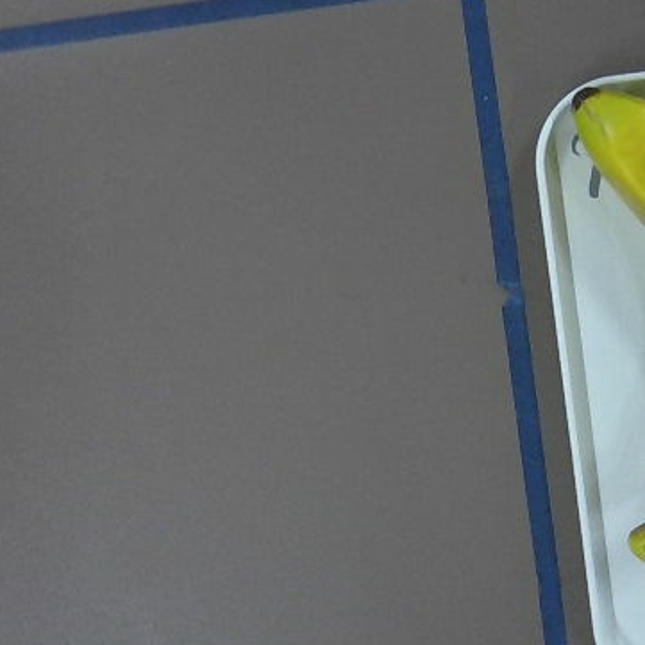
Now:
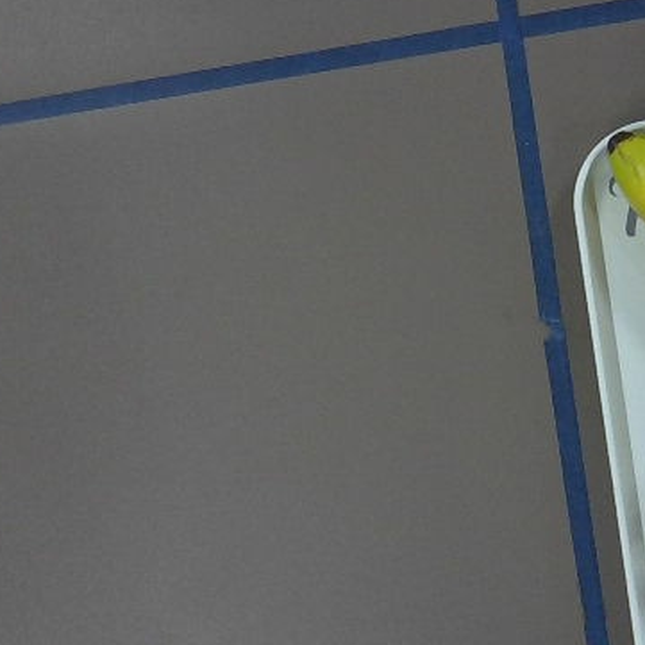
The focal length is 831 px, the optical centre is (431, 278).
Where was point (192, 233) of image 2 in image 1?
[122, 190]
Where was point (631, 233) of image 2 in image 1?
[595, 194]
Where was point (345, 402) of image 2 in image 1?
[292, 373]
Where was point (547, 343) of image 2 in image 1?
[505, 309]
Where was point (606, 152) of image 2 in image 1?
[571, 109]
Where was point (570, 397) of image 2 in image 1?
[529, 366]
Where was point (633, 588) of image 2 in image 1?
[591, 561]
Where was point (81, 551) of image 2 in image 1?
[5, 533]
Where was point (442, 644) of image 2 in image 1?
[394, 621]
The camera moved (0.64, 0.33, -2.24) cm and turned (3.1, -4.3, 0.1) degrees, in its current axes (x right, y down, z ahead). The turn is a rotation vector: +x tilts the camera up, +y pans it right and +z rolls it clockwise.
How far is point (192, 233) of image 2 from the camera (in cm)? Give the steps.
In image 1: (122, 190)
Lens distortion: small
Corrected for the turn = (122, 190) rotated by (-3.1, 4.3, -0.1) degrees = (192, 237)
Shift in y = 237 - 233 = 4 px, too small to triangulate
Depth ≈ 38.8 cm
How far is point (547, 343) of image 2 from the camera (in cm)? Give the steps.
In image 1: (505, 309)
Lens distortion: small
Corrected for the turn = (505, 309) rotated by (-3.1, 4.3, -0.1) degrees = (569, 355)
Shift in x = 569 - 547 = 22 px
Pixels from centre = 569 - 431 = 138 px
Depth = (focal length · move right - pixels from centre · move ahead) / shift = (831 · 0.64 - 138 · (-2.24)) / 22 = (531.84 - (-309.12)) / 22 = 840.96 / 22 = 38.2 cm
